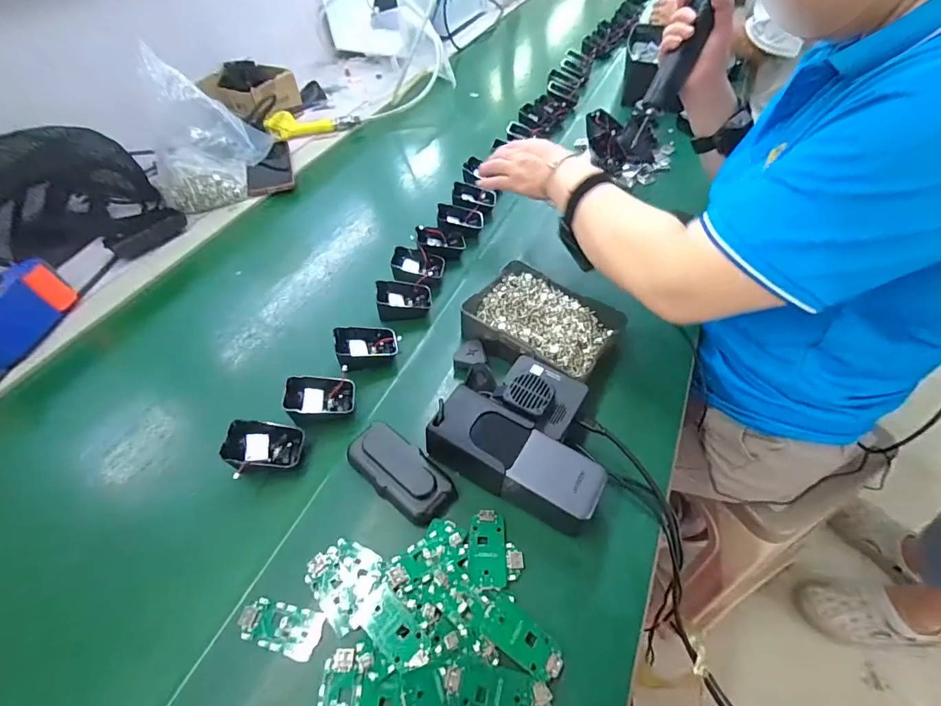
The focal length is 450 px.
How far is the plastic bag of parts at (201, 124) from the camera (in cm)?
68.7
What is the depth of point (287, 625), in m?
0.341
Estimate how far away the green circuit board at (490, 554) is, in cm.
37.6
